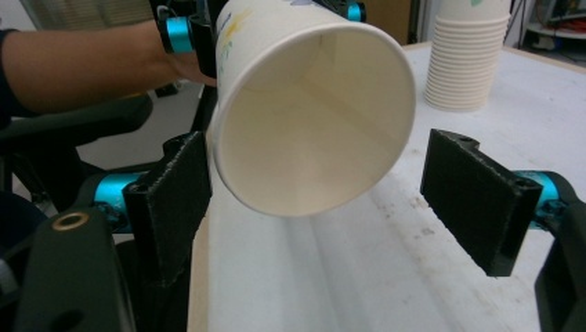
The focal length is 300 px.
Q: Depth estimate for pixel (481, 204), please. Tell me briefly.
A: Maybe 82 mm.
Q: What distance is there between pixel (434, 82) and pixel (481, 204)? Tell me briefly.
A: Straight line: 328 mm.
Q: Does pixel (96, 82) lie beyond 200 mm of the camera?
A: Yes.
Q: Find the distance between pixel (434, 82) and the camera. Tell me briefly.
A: 365 mm.
